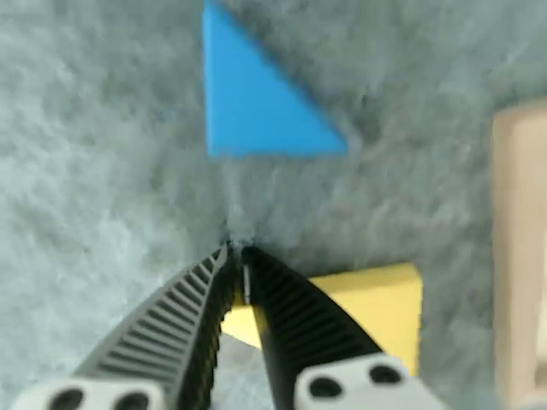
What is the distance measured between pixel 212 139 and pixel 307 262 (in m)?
0.048

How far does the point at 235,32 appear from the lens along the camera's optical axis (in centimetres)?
8.5

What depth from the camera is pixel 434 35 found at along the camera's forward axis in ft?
0.288

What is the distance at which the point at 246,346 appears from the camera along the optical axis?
0.133 meters

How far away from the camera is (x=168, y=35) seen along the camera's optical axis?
8.7 centimetres

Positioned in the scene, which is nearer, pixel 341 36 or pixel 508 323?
pixel 341 36

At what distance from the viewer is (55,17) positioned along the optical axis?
83 millimetres

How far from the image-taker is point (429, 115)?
10.0cm

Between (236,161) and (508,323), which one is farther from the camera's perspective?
(508,323)

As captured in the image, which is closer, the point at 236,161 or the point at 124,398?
the point at 124,398

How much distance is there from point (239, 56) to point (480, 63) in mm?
58

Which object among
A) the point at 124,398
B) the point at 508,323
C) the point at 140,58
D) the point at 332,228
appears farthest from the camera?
the point at 508,323

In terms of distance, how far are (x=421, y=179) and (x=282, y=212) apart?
40mm

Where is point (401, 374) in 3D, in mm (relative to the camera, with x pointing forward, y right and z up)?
(73, 24, -32)

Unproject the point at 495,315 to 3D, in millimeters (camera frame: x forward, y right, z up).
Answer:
(136, 78, -39)

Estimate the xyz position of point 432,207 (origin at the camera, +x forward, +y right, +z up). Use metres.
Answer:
(0.113, 0.046, -0.001)

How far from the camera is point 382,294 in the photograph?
0.392ft

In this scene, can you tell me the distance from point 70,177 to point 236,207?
4.4cm

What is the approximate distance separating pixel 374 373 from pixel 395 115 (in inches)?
2.42

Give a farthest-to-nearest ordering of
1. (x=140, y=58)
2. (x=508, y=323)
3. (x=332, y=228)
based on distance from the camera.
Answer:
1. (x=508, y=323)
2. (x=332, y=228)
3. (x=140, y=58)

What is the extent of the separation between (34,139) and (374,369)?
9.4 centimetres

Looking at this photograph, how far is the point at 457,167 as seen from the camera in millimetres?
107

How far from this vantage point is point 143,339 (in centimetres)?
8.5
